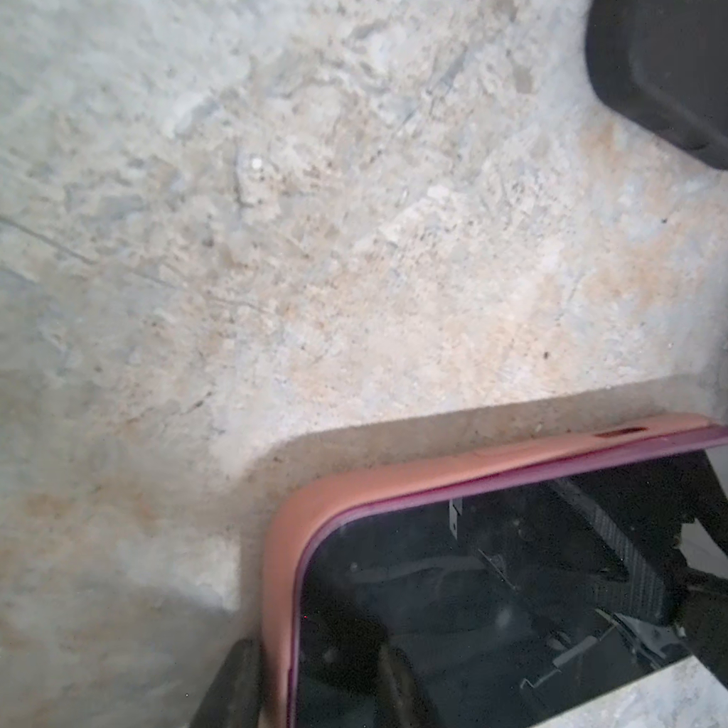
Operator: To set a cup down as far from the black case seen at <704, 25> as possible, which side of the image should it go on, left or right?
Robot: left
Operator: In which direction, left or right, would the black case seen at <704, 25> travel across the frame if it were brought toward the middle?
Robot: left
